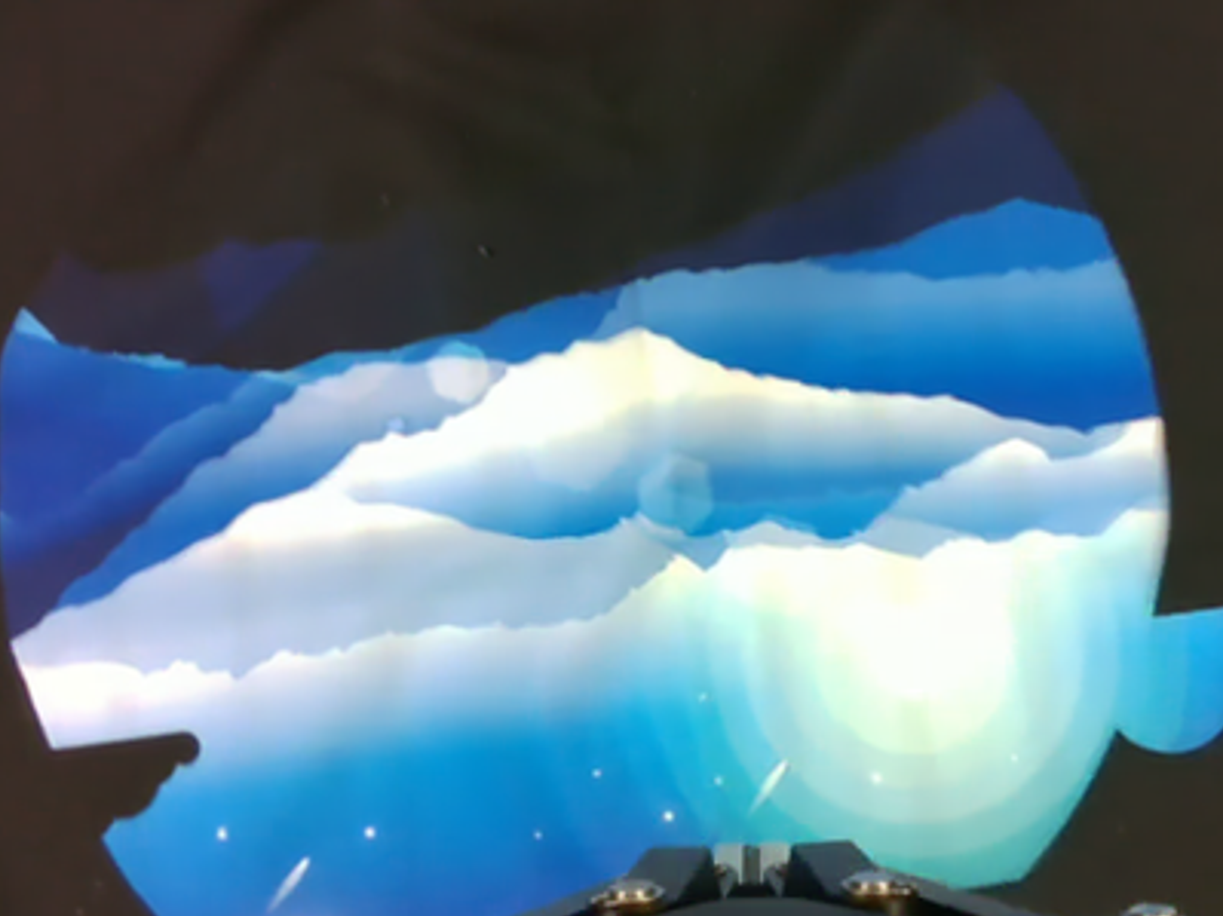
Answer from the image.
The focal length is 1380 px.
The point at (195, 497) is 0.0 centimetres above the table.
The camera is 43.4 centimetres above the table.
